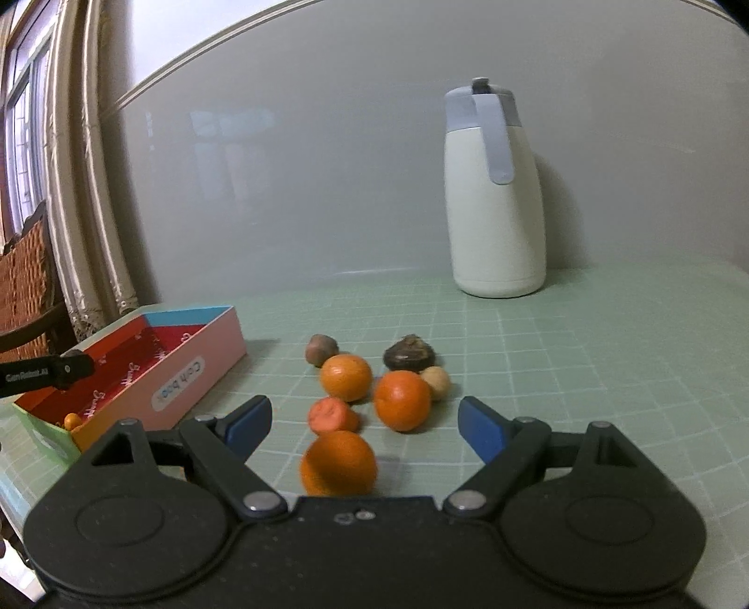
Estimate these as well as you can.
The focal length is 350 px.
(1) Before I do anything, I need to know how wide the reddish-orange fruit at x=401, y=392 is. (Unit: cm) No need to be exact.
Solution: Roughly 4 cm.
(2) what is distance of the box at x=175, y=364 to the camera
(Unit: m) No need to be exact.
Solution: Maybe 0.27 m.
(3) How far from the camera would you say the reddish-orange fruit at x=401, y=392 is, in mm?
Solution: 211 mm from the camera.
